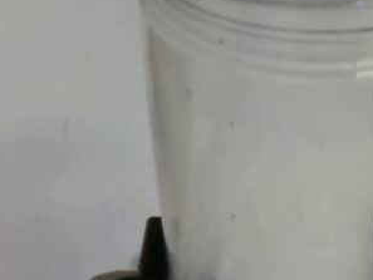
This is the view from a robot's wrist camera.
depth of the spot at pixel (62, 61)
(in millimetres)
394
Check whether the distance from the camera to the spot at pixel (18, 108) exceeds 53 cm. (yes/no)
no
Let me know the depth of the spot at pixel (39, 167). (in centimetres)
34
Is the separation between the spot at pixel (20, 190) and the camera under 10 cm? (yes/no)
no
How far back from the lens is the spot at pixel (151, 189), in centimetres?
33
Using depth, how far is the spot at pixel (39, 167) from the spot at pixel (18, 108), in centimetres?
4
